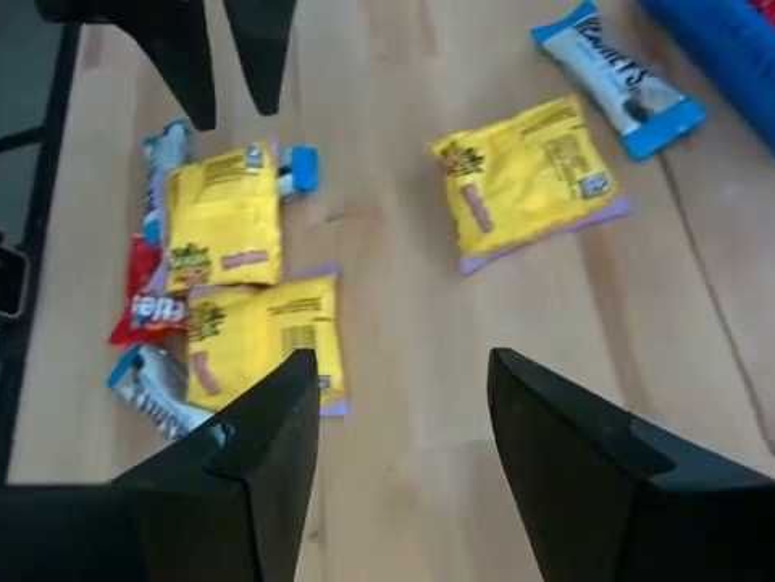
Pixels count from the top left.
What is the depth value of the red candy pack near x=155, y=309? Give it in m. About 0.272 m
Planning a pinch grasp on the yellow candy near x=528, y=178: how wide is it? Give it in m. About 0.069 m
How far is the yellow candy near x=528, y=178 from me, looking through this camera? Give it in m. About 0.236 m
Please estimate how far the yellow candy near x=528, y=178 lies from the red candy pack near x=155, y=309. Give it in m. About 0.195 m
